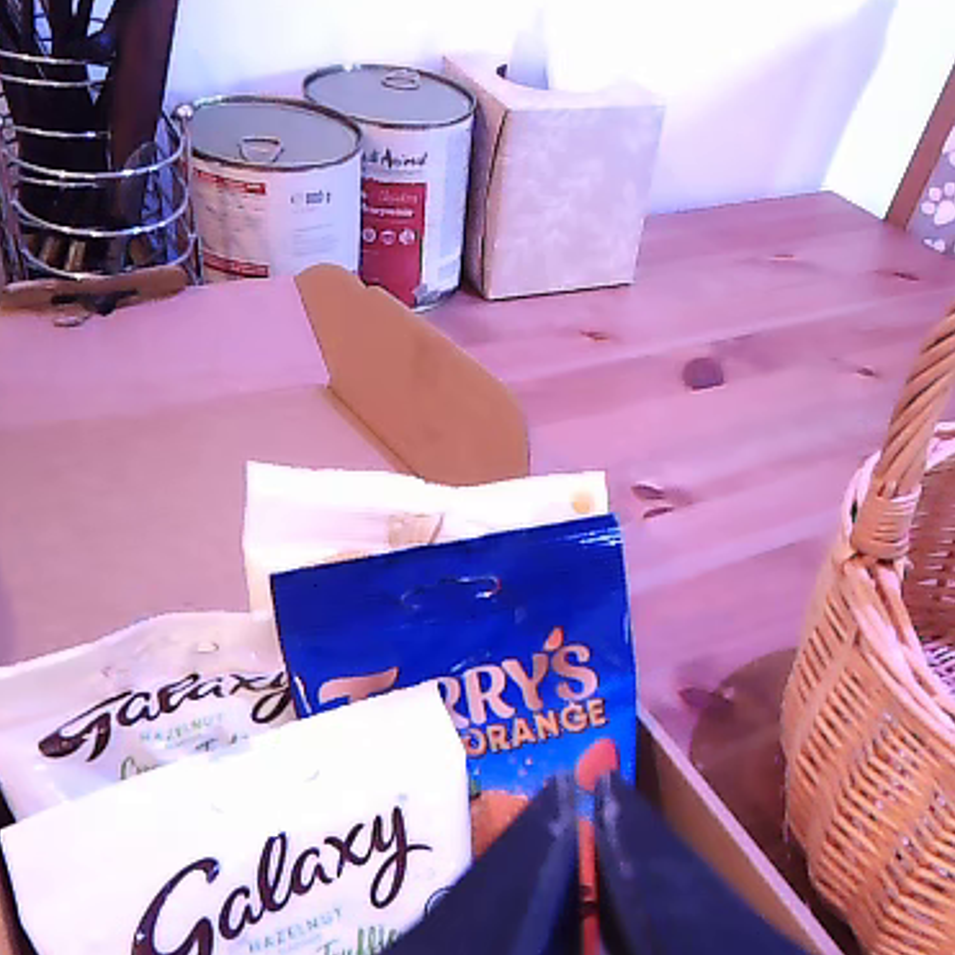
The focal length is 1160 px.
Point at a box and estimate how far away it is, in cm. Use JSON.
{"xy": [559, 158], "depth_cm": 71.1}
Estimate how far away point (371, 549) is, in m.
0.371
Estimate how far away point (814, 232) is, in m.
0.916
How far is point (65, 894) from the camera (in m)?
0.282
